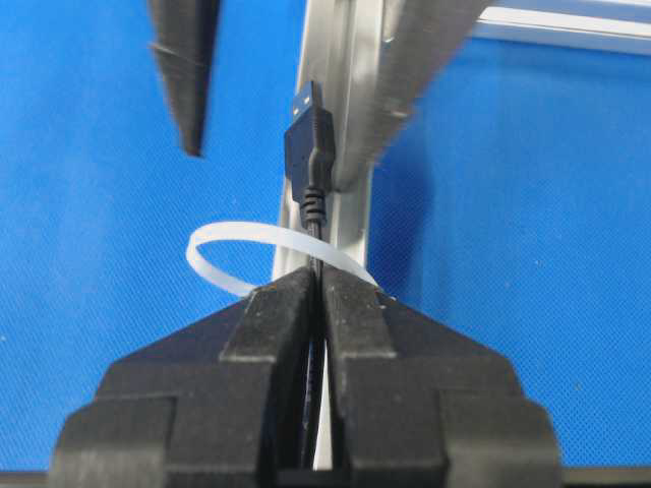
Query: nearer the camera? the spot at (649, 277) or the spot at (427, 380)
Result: The spot at (427, 380), it seems.
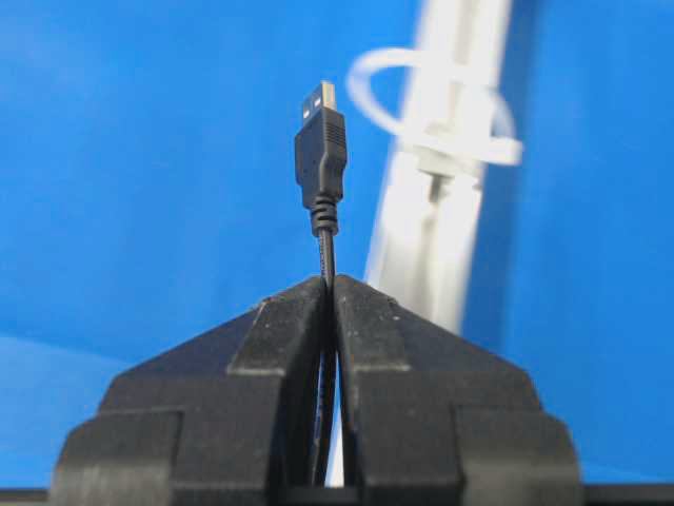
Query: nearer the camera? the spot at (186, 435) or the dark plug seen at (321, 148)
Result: The spot at (186, 435), it seems.
